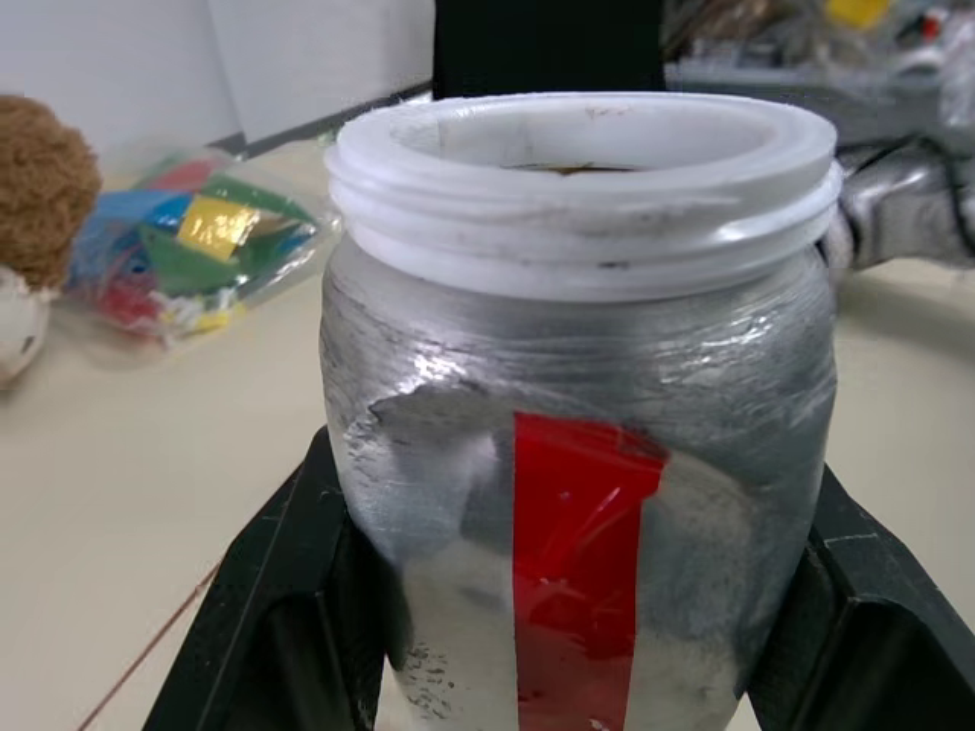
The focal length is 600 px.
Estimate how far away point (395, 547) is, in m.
0.061
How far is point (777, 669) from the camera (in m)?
0.066
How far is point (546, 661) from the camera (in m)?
0.062
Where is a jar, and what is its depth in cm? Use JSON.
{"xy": [576, 366], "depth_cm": 5.3}
